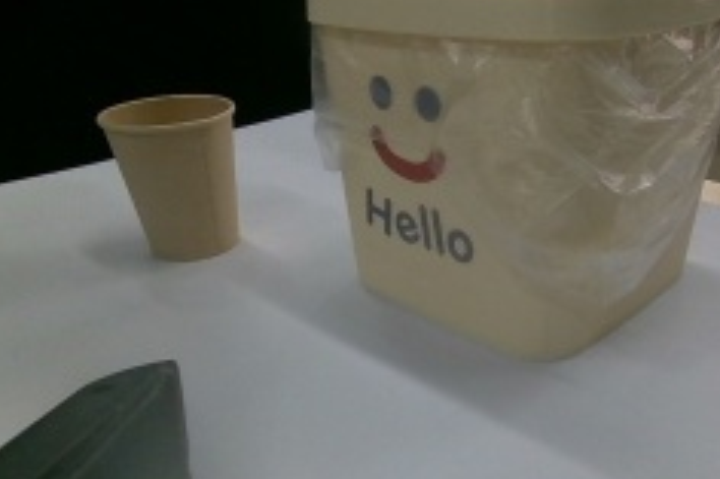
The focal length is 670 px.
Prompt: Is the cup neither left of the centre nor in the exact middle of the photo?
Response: no

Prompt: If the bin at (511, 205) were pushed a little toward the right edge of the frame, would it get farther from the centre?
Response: yes

